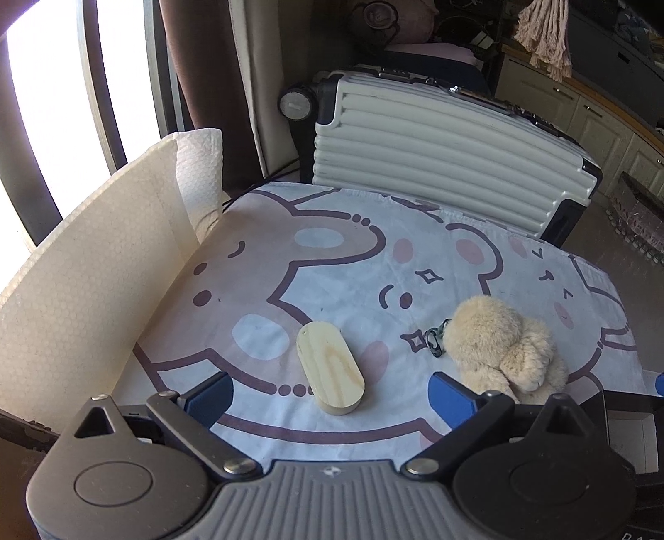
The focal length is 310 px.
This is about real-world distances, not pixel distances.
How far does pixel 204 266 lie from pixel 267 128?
9.11 inches

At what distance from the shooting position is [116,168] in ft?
1.060

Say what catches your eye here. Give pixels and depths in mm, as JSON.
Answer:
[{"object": "beige plush toy", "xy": [504, 346], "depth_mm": 249}, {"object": "white ribbed suitcase", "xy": [440, 153], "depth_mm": 402}, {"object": "oval wooden block", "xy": [330, 368], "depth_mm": 276}, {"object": "bear-print cloth", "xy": [332, 257], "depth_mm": 393}]

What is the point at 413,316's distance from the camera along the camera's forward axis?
0.341m

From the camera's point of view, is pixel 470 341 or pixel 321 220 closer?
pixel 470 341

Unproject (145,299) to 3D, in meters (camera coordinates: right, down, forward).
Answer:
(-0.225, -0.005, 0.328)

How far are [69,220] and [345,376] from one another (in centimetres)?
31.3

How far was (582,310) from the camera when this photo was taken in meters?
0.371

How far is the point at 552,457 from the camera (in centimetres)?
5.4

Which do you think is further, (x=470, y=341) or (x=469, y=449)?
(x=470, y=341)

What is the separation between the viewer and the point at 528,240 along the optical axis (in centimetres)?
43.7

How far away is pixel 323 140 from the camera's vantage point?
42.8cm

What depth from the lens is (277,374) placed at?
0.293m

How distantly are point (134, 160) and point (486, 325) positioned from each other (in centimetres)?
41.4

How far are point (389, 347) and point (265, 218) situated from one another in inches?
10.25

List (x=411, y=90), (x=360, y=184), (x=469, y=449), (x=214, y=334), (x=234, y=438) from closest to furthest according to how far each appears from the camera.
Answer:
(x=469, y=449), (x=234, y=438), (x=214, y=334), (x=411, y=90), (x=360, y=184)

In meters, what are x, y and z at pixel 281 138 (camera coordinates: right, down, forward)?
(-0.080, -0.270, 0.449)

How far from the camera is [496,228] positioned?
0.442 meters
